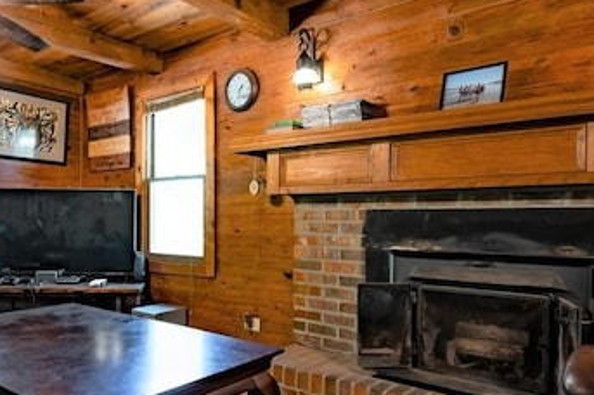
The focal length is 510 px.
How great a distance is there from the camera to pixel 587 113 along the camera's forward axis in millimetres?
2298

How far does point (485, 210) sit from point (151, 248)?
2630 millimetres

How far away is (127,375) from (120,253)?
8.06ft

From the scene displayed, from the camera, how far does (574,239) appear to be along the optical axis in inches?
97.3

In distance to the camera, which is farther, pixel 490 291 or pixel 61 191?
pixel 61 191

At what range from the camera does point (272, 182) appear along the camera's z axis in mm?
3115

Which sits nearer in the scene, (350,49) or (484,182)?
(484,182)

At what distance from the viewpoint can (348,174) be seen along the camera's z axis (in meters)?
2.88

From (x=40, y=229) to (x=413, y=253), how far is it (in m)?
2.82

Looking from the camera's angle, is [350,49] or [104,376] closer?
[104,376]

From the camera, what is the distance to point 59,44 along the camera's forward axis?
338 cm

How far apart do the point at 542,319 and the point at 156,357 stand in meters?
1.66

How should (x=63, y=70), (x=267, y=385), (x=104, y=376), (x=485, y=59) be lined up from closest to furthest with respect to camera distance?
(x=104, y=376)
(x=267, y=385)
(x=485, y=59)
(x=63, y=70)

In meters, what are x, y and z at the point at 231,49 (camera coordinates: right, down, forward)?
(-0.50, -1.06, 3.72)

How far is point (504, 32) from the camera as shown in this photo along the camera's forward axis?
2.80 metres

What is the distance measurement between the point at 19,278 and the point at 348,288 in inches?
100.0

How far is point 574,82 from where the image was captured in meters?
2.63

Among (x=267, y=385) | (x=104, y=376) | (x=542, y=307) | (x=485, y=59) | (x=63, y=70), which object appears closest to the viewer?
(x=104, y=376)

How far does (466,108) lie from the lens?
2.51 meters

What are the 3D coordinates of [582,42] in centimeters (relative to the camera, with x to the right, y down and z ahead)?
(125, -69, 263)

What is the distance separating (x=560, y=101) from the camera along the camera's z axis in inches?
91.2

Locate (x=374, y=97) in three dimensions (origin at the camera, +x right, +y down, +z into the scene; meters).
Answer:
(0.42, -0.57, 3.13)

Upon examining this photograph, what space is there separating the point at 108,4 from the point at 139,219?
68.5 inches
